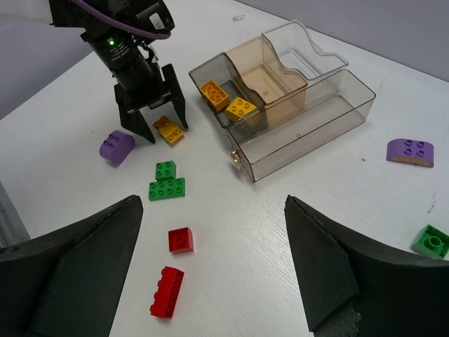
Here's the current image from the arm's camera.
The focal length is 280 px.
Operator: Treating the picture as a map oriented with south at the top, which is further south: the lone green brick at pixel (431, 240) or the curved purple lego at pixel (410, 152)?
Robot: The curved purple lego.
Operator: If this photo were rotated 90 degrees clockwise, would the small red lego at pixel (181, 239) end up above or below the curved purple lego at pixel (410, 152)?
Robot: Above.
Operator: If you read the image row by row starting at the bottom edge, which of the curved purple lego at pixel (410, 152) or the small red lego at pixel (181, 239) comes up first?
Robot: The small red lego.
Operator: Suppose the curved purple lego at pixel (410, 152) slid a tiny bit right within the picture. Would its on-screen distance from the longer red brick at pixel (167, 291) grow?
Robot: Yes.
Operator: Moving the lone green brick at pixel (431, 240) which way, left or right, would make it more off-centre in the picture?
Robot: Right.
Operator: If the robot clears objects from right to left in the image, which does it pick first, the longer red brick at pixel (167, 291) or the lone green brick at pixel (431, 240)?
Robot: The lone green brick.
